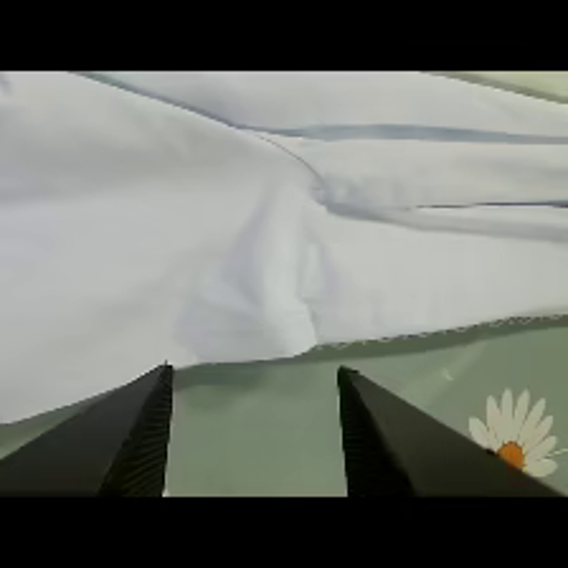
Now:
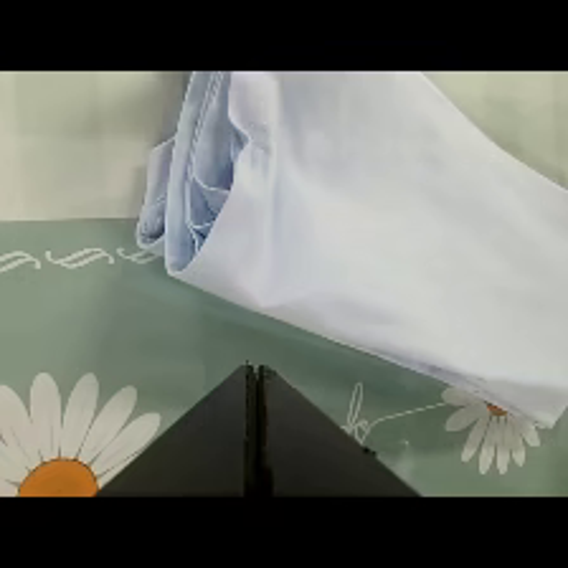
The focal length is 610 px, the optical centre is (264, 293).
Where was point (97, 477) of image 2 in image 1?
out of view
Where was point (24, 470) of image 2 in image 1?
out of view
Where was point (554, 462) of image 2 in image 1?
out of view
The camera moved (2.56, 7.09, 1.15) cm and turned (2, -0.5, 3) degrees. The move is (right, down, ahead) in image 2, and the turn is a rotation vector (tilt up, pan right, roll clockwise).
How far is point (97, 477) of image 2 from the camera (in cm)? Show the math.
In image 1: out of view, so can't triangulate
Depth by eye ~ 29.8 cm
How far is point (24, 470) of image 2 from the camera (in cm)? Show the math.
In image 1: out of view, so can't triangulate
Depth by eye ~ 28.1 cm
